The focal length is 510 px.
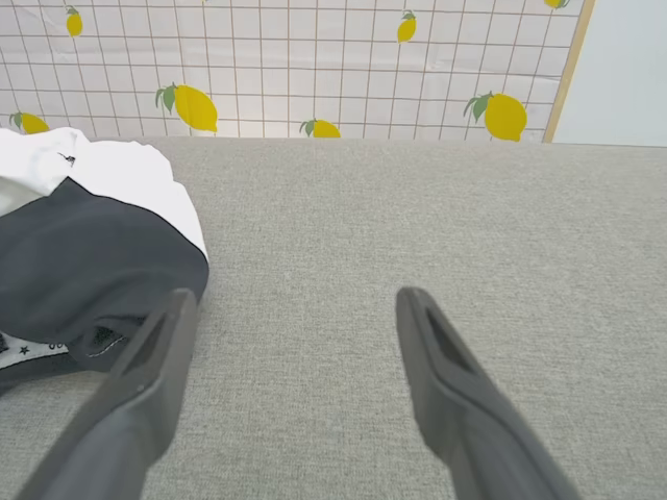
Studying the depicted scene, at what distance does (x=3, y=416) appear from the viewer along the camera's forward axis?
0.706 ft

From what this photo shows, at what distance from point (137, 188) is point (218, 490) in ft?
0.56

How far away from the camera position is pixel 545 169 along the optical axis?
437mm

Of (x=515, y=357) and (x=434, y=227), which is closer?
(x=515, y=357)

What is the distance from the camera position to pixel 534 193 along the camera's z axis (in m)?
0.40

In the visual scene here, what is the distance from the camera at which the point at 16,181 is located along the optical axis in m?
0.26

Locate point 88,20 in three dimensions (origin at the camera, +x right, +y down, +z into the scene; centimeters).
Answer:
(-42.5, -40.3, 85.2)

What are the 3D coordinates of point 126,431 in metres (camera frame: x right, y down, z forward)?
(-0.030, 0.027, 0.071)

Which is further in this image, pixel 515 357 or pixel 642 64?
pixel 642 64

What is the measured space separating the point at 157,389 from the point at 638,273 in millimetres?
319

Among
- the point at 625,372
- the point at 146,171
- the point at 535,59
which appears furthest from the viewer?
the point at 535,59

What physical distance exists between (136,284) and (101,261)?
0.071 ft

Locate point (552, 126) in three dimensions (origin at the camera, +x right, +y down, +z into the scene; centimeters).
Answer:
(40.6, -23.0, 99.5)

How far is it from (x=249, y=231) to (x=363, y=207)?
8.4 centimetres

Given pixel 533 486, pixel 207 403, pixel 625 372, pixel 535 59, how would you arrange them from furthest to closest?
pixel 535 59
pixel 625 372
pixel 207 403
pixel 533 486

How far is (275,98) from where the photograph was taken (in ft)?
3.10

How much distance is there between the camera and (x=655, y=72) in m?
1.12

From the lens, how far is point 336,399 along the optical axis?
0.23 m

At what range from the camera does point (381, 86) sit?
0.94 m

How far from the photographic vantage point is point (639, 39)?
1.08 m

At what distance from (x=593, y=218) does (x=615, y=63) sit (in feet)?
2.99

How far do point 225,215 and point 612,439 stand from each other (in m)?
0.25

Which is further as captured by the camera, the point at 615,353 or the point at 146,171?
the point at 146,171
